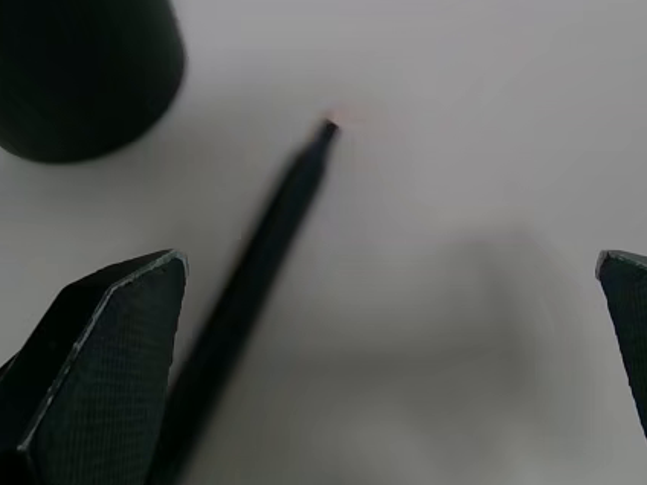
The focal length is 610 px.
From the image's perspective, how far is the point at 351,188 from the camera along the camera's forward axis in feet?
0.500

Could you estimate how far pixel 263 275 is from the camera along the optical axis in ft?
0.463

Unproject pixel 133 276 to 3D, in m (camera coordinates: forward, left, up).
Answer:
(0.081, 0.025, -0.005)

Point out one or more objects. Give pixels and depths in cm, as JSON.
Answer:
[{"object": "black marker", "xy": [251, 293], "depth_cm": 14.0}]

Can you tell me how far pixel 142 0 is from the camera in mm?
148

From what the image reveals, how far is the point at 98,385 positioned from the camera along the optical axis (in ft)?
0.225

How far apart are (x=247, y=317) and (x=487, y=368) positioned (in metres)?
0.054

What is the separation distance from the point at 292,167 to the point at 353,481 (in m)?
0.076

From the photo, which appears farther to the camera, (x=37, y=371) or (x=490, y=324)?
(x=490, y=324)

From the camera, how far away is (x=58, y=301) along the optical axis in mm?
74

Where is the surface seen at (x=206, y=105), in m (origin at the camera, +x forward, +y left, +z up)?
(0.169, 0.033, 0.039)

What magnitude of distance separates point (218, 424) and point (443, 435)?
0.047 metres

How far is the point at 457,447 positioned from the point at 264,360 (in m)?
0.045

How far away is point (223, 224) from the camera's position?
152 millimetres

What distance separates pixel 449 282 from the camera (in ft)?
0.451

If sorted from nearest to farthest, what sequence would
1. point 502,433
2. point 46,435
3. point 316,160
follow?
point 46,435, point 502,433, point 316,160

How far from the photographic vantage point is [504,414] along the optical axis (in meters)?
0.119

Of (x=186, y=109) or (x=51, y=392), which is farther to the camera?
(x=186, y=109)
